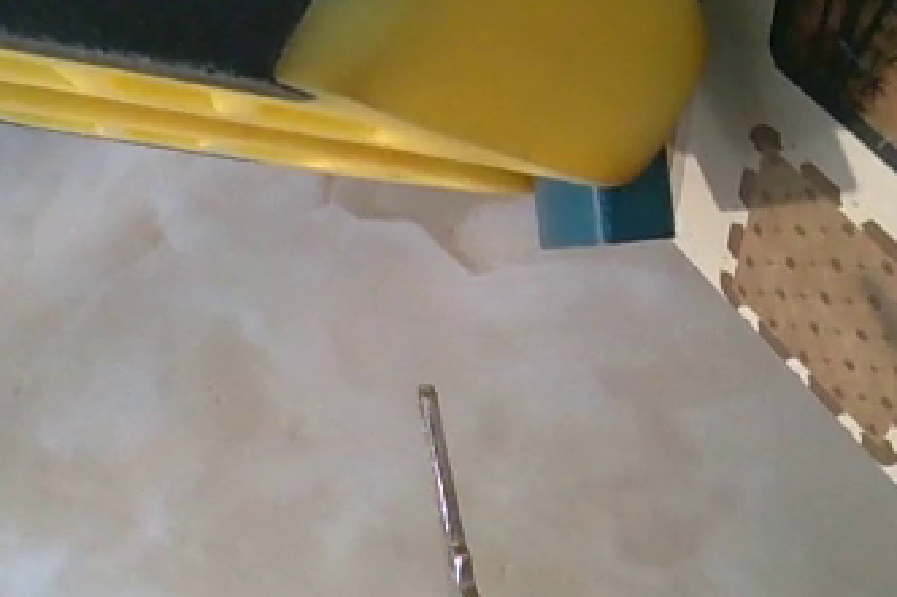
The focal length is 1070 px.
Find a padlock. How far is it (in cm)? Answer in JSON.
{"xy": [601, 209], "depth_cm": 9.0}
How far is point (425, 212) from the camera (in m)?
0.19
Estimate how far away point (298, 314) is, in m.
0.19
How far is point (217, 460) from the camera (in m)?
0.18
